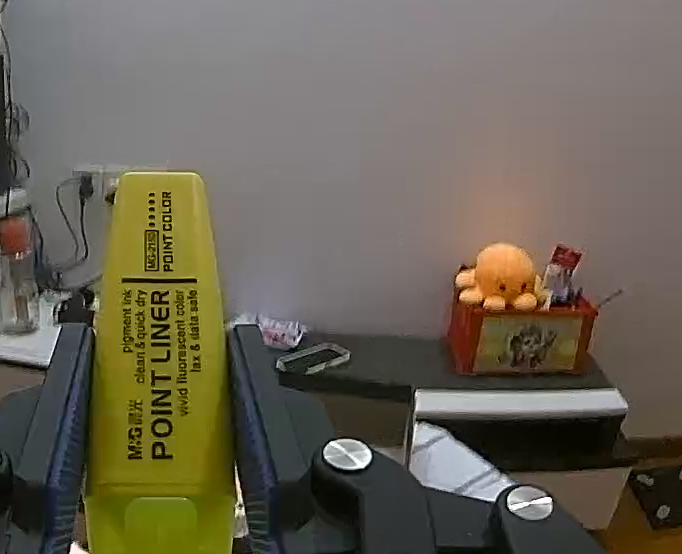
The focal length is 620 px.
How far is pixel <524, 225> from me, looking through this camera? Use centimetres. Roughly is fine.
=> approx. 148 centimetres
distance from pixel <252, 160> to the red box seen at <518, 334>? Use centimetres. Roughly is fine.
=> approx. 73 centimetres
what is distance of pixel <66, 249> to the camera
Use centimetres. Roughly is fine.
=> approx. 147 centimetres
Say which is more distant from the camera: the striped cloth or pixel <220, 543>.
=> no striped cloth visible
